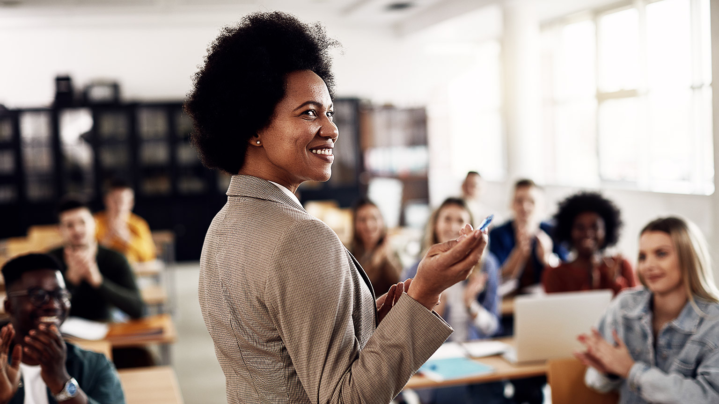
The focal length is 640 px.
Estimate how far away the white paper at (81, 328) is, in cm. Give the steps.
Edge pixels: (61, 324), (106, 334)
True size ≈ 24.1 cm
Apparent size = √((106 - 61)² + (334 - 324)²) = 46 px
Distance from the camera = focal length · true size / apparent size = 640 · 24.1 / 46 = 335.3 cm
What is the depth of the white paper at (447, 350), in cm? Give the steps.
Edge pixels: (428, 359), (467, 355)
True size ≈ 18.4 cm
Apparent size = √((467 - 428)² + (359 - 355)²) = 39 px
Distance from the camera = focal length · true size / apparent size = 640 · 18.4 / 39 = 301.9 cm
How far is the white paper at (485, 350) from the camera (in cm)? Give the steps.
Edge pixels: (465, 350), (509, 346)
True size ≈ 21.0 cm
Apparent size = √((509 - 465)² + (350 - 346)²) = 44 px
Distance from the camera = focal length · true size / apparent size = 640 · 21.0 / 44 = 305.5 cm
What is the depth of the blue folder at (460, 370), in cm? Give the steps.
Edge pixels: (418, 372), (489, 365)
True size ≈ 30.4 cm
Apparent size = √((489 - 418)² + (372 - 365)²) = 71 px
Distance from the camera = focal length · true size / apparent size = 640 · 30.4 / 71 = 274.0 cm
